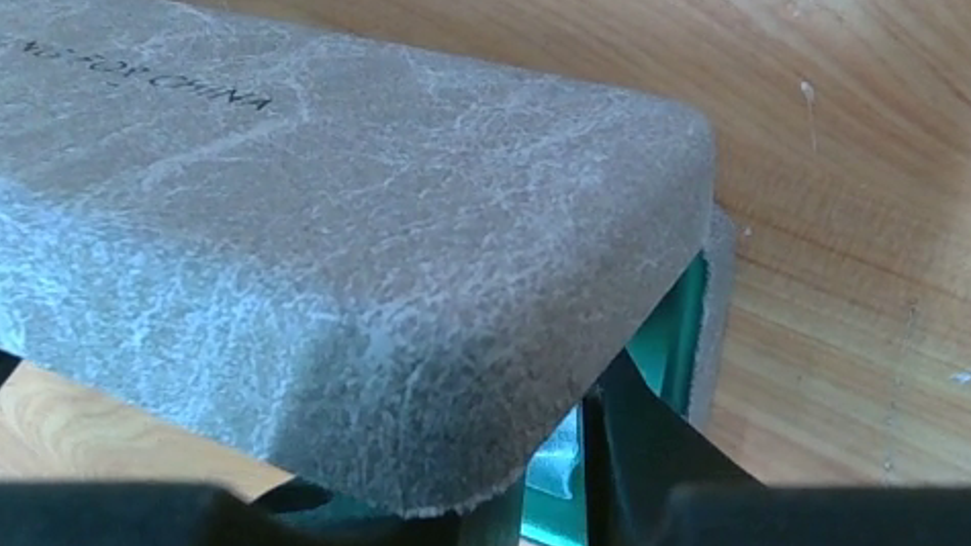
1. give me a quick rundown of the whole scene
A grey, fuzzy-looking object with rounded corners and black lettering fills much of the view, with green parts showing underneath it. It's over a light brown wood-grain surface. Dark gripper parts show along the bottom edge.
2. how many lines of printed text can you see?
There is one line of printed text.
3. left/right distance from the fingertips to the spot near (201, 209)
Roughly 3.0 cm left for the spot near (201, 209).
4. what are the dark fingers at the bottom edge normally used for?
They're normally used for gripping and holding objects.
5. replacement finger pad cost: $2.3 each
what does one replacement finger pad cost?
$2.3 each
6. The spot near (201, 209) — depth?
Approximately 8.1 cm.
